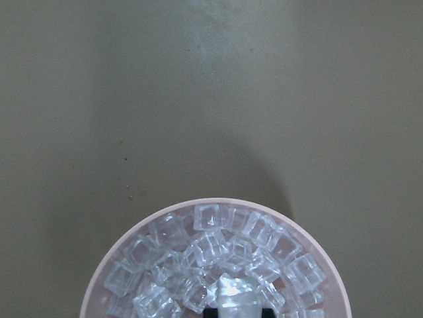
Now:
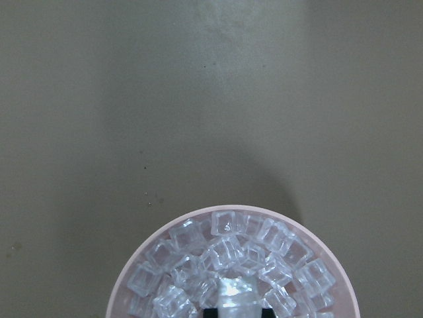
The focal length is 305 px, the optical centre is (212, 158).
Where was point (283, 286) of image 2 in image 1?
[271, 282]
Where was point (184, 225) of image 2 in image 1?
[166, 220]
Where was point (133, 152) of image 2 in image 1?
[112, 142]
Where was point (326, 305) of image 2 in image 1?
[316, 302]
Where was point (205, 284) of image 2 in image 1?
[189, 281]
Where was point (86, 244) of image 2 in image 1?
[64, 240]
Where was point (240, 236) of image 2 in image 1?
[226, 230]
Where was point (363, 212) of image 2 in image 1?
[354, 203]
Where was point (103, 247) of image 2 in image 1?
[82, 243]
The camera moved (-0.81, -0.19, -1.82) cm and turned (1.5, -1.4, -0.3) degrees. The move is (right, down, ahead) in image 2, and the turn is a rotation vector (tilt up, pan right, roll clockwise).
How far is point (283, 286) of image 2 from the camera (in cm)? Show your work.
In image 1: (271, 282)
Lens distortion: small
With the camera's turn undone = (271, 282) rotated by (-1.5, 1.4, 0.3) degrees = (279, 292)
Shift in y = 292 - 286 = 6 px, too small to triangulate
Depth ≈ 27.8 cm
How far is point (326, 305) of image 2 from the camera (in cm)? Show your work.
In image 1: (316, 302)
Lens distortion: small
With the camera's turn undone = (316, 302) rotated by (-1.5, 1.4, 0.3) degrees = (325, 314)
Shift in y = 314 - 305 = 9 px, too small to triangulate
Depth ≈ 25.8 cm
